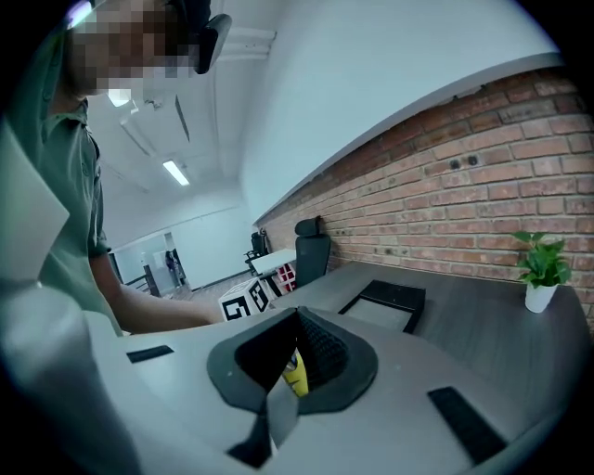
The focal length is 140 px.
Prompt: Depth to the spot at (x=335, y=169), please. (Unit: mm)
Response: roughly 837 mm

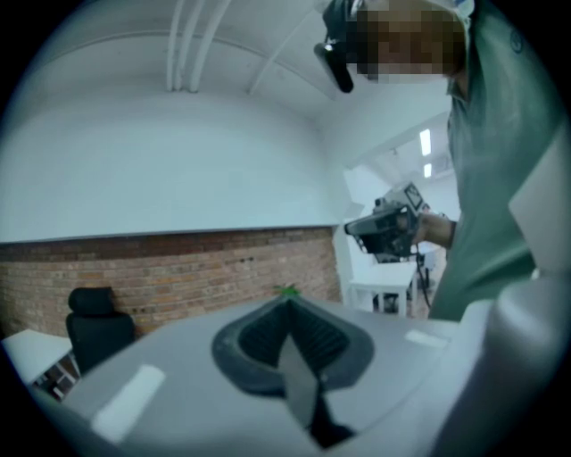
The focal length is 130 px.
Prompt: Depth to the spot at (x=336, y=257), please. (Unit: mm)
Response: roughly 1522 mm

